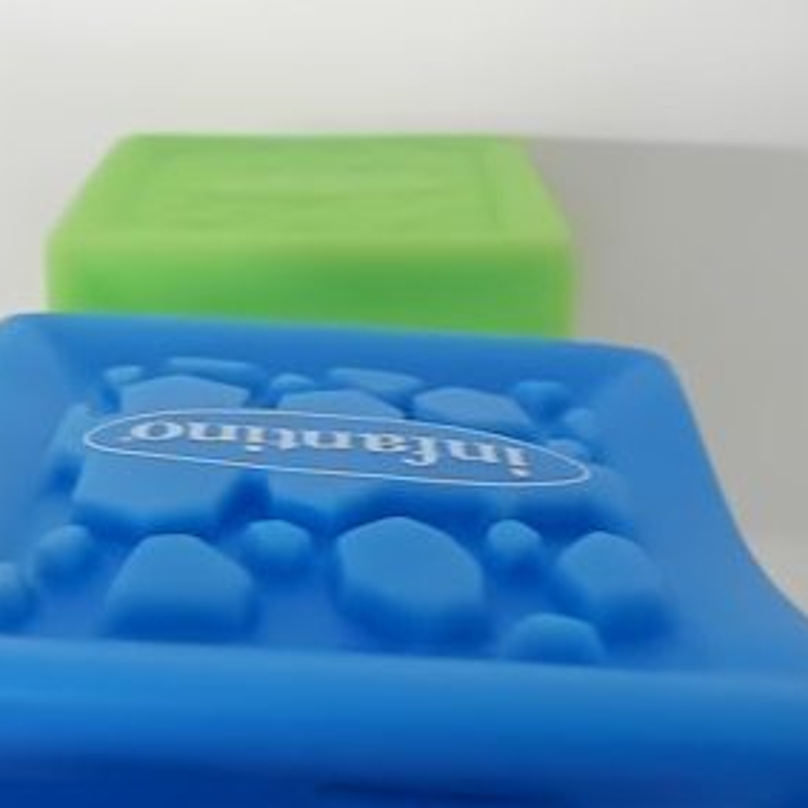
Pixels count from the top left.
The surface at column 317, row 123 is 0.0 cm above the tabletop.
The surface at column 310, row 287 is 5.2 cm above the tabletop.
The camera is 18.7 cm above the tabletop.
